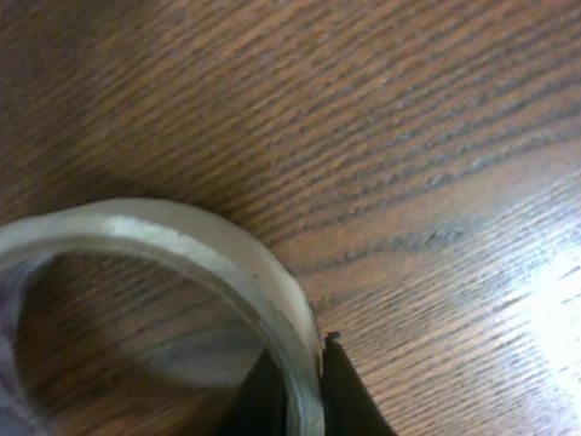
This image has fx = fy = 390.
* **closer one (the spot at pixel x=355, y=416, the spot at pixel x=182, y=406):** The spot at pixel x=355, y=416.
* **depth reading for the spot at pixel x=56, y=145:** 102 millimetres.
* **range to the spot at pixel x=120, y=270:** 106 millimetres.
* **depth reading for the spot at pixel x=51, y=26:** 98 millimetres.
